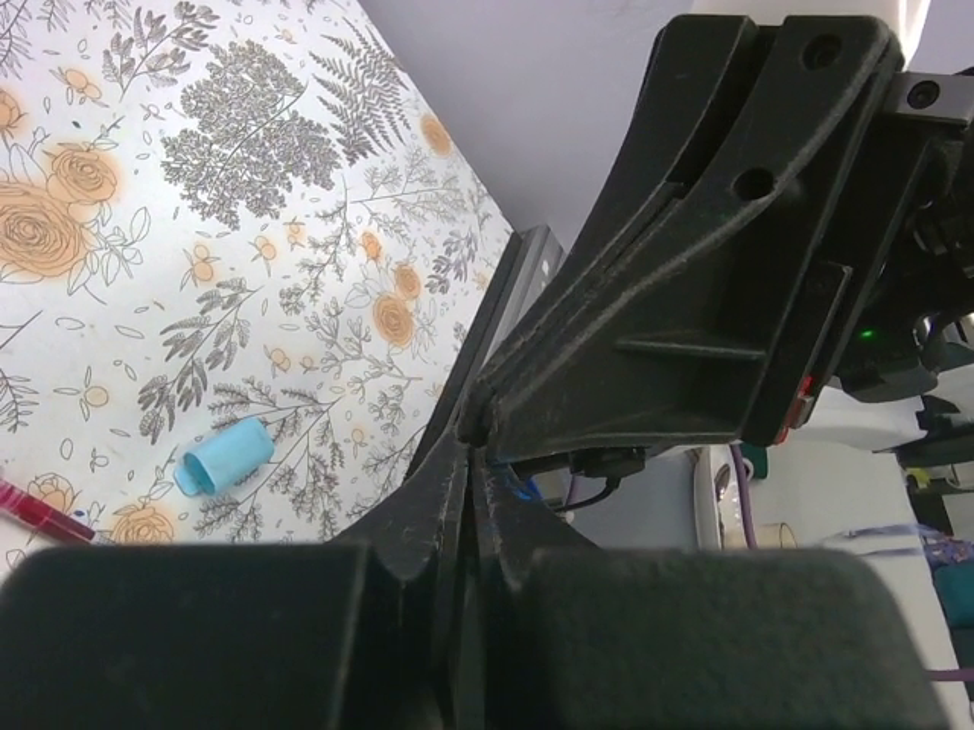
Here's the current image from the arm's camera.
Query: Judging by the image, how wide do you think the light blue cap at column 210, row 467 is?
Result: 2.3 cm
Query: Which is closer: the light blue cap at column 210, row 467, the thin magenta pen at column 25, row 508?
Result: the thin magenta pen
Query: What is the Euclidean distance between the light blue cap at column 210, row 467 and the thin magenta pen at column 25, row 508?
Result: 6.9 cm
